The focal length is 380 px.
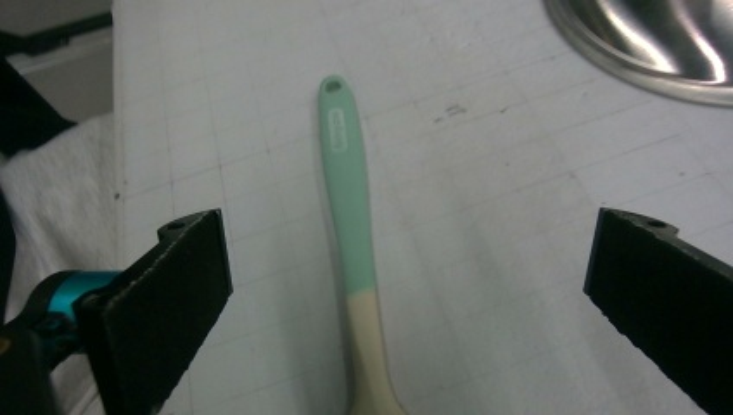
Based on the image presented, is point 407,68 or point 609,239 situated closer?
point 609,239

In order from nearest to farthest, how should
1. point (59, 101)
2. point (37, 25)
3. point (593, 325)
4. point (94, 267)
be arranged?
point (593, 325), point (94, 267), point (59, 101), point (37, 25)

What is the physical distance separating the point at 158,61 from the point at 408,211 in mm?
167

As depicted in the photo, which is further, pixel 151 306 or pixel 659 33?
pixel 659 33

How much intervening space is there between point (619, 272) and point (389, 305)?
77 mm

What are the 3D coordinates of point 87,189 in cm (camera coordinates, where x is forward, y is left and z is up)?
(27.0, 20.2, 1.3)

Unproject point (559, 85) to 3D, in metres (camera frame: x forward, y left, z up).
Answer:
(0.171, -0.089, 0.056)

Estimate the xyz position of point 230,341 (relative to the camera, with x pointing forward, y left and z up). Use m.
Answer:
(0.140, 0.050, -0.050)

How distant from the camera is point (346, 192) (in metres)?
0.161

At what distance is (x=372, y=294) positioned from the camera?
14.1 cm

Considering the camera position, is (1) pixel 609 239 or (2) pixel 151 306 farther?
(1) pixel 609 239

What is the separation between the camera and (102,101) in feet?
3.384

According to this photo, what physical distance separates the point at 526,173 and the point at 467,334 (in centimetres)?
7.1

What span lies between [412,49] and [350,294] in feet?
0.418

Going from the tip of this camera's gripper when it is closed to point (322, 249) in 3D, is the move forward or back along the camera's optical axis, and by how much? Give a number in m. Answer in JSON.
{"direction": "forward", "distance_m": 0.039}

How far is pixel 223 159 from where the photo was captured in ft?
0.577

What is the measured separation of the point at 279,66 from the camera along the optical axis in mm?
198

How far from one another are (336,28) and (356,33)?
0.013 metres

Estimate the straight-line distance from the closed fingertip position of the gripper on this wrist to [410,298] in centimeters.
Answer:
3.9

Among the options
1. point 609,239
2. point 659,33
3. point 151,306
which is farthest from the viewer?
point 659,33

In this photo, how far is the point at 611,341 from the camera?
0.125 metres

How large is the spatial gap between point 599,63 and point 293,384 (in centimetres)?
19.1

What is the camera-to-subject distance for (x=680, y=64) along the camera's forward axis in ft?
0.526

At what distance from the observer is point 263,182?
0.552 feet

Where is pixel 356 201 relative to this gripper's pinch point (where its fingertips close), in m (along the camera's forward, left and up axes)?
(0.047, 0.013, 0.009)

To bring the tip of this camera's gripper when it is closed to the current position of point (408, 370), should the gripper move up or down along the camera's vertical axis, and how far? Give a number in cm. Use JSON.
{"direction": "down", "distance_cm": 5.0}

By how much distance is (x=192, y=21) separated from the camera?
0.725 feet
